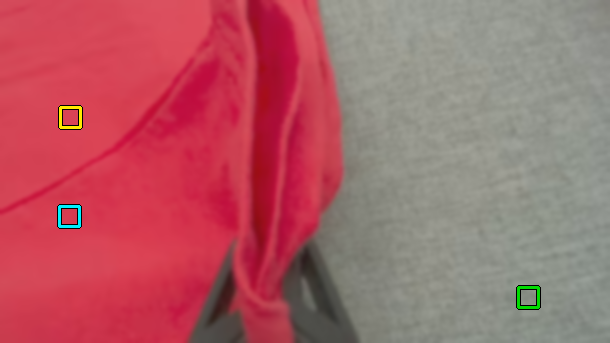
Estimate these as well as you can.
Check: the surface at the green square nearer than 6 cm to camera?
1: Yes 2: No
2
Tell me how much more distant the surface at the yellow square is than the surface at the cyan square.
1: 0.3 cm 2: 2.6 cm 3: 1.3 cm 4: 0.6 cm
2
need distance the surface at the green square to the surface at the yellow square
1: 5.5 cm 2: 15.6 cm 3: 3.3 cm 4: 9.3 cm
2
